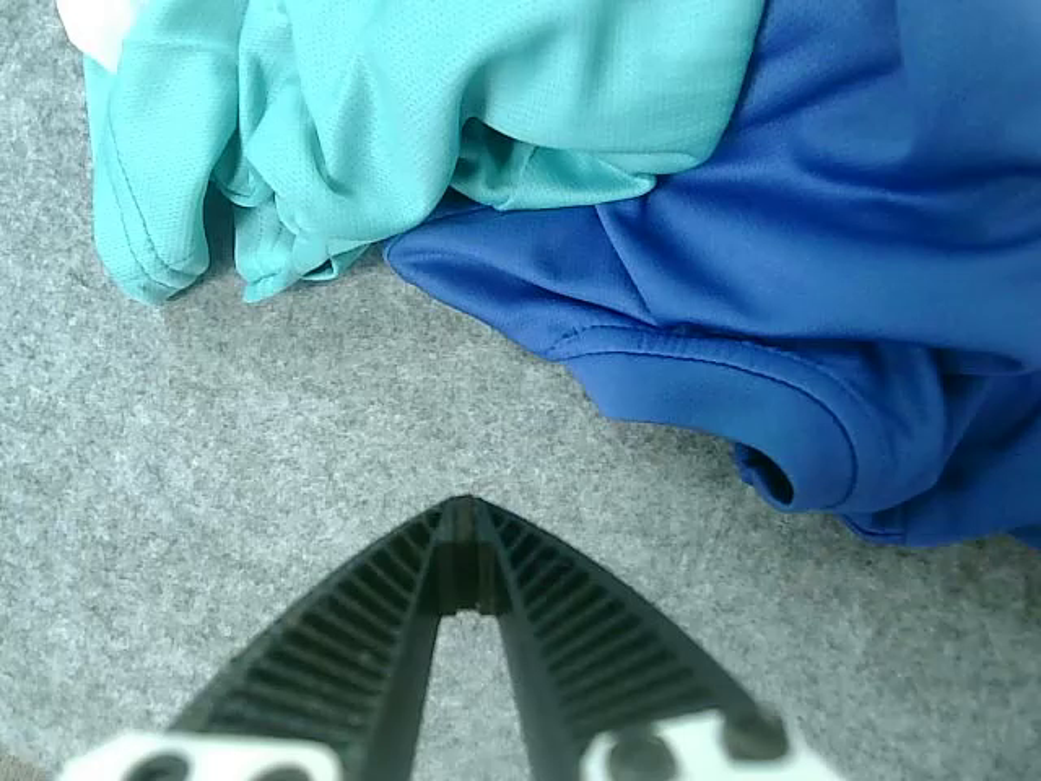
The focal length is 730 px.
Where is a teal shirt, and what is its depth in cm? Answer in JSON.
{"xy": [474, 98], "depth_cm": 16.5}
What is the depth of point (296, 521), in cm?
23.2
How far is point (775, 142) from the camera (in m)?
0.18
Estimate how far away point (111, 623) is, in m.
0.24
